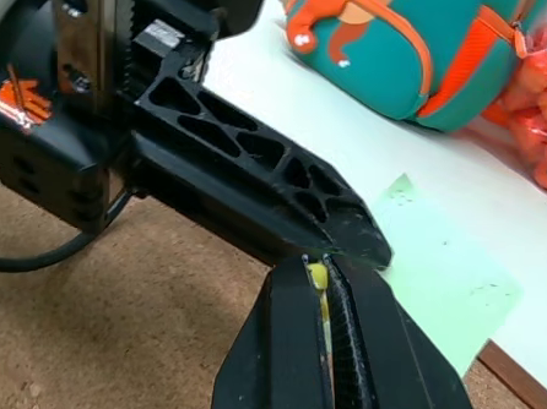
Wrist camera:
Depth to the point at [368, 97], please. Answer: 0.488 m
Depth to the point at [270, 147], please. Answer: 0.127 m
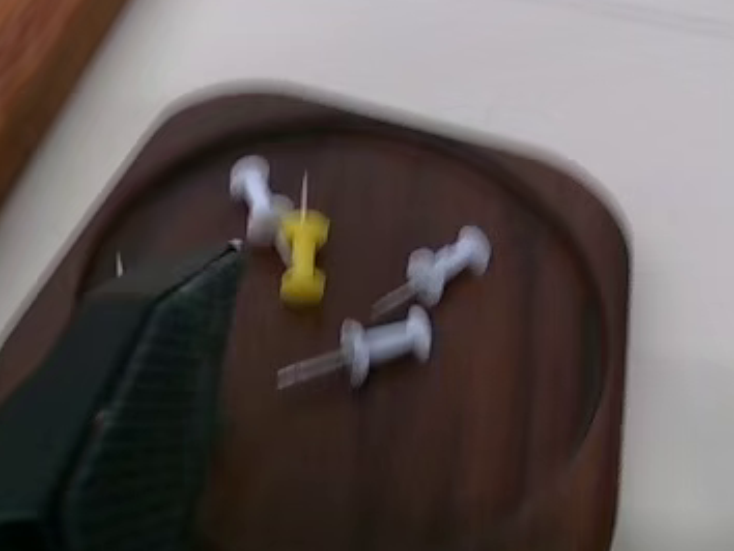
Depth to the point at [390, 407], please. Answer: 0.133 m
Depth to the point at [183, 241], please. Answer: 0.148 m
